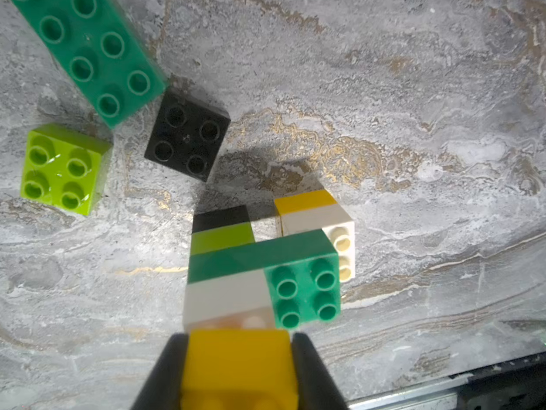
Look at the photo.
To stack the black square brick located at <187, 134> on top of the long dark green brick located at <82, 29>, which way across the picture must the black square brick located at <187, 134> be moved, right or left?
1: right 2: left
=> 2
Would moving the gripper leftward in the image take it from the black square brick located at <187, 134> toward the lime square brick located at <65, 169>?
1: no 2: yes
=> 2
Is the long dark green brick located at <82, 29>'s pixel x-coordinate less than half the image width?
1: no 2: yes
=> 2
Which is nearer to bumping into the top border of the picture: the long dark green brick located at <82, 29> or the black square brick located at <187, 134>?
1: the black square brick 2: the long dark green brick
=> 2
